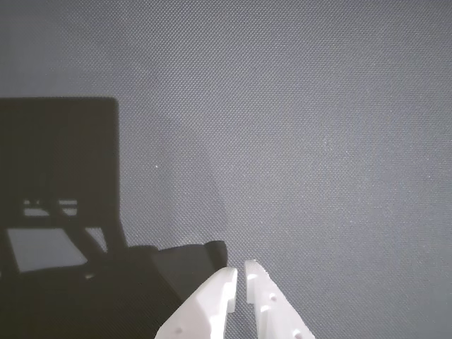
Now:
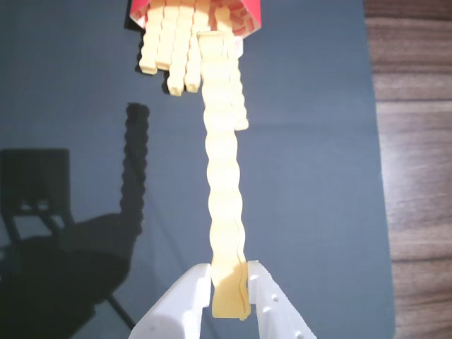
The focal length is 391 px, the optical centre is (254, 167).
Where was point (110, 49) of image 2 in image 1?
out of view
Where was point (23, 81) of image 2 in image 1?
out of view
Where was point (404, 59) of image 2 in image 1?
out of view
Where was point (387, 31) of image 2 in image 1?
out of view
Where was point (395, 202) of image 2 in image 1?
out of view
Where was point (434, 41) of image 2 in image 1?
out of view
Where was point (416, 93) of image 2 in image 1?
out of view
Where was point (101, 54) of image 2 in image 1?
out of view
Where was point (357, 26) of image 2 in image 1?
out of view
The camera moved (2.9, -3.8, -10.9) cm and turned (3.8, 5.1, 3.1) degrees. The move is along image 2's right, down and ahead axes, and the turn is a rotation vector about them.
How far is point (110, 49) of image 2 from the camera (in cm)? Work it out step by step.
In image 1: out of view, so can't triangulate
Depth by eye: about 25.2 cm
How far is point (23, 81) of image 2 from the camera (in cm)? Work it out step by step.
In image 1: out of view, so can't triangulate
Depth by eye: about 24.1 cm
